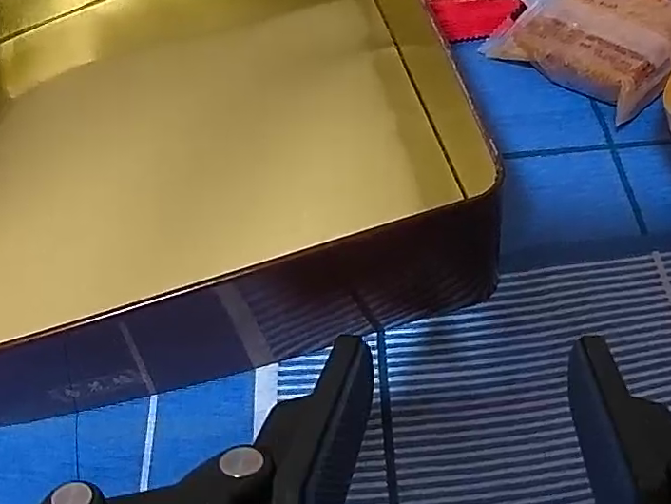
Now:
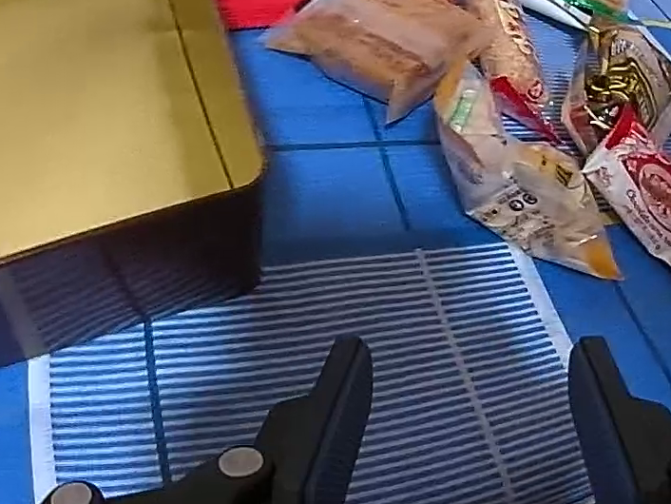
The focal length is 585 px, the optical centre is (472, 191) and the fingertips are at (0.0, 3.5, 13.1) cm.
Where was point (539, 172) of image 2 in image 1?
out of view
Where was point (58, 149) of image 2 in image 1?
[280, 169]
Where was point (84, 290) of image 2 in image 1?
[314, 302]
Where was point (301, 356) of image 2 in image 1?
[537, 362]
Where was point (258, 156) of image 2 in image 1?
[492, 165]
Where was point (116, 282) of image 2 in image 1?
[348, 294]
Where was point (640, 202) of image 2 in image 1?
out of view
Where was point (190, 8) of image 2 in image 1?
[406, 24]
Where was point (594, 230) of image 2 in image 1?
out of view
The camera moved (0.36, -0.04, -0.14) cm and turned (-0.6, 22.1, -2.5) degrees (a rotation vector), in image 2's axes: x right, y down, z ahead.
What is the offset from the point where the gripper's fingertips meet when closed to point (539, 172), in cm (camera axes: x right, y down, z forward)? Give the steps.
In image 1: out of view, so can't triangulate
Estimated depth ≈ 20.5 cm
Right of the camera = (x − centre x) × depth / focal length = (539 − 472) × 20.5 / 585 = 2.3 cm
Down from the camera = (y − centre y) × depth / focal length = (172 − 191) × 20.5 / 585 = -0.7 cm
Offset = (right, down, depth) − fingertips = (2.3, -0.7, 20.5) − (0.0, 3.5, 13.1) = (2.3, -4.2, 7.4) cm
Would closing now pinch that exact spot? no
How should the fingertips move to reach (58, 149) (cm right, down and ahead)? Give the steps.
In image 1: (280, 169)
Lens distortion: too large to triangulate
Estimated depth ≈ 17.7 cm
Right of the camera ≈ -15.4 cm
Down from the camera ≈ -1.6 cm
Offset = (right, down, depth) − fingertips = (-15.4, -1.6, 17.7) − (0.0, 3.5, 13.1) = (-15.4, -5.1, 4.6) cm
Would closing now pinch that exact spot? no
